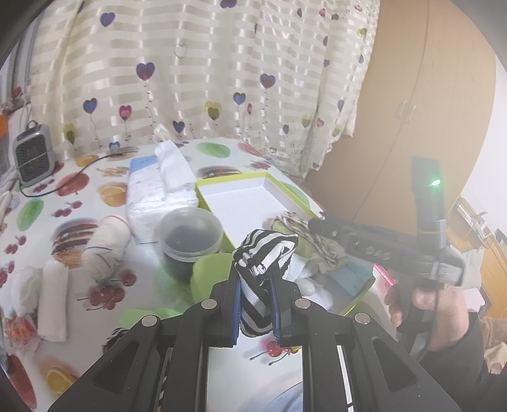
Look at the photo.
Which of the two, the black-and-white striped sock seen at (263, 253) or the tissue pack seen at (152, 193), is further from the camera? Probably the tissue pack.
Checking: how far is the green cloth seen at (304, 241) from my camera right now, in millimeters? 239 millimetres or so.
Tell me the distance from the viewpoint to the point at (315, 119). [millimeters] Its depth is about 862 millimetres.
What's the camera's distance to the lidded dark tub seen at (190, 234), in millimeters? Roughly 188 millimetres from the viewpoint.
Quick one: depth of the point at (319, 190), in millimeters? 1125 millimetres or so.
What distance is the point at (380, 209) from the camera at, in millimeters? It's 827 millimetres away.
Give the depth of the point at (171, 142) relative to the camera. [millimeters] Estimated at 284 millimetres.
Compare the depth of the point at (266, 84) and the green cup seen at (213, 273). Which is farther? The point at (266, 84) is more distant.
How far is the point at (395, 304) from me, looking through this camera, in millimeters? Its depth is about 149 millimetres.
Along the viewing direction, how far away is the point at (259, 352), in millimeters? 164 millimetres.
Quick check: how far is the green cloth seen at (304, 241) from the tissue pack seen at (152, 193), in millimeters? Approximately 194 millimetres.
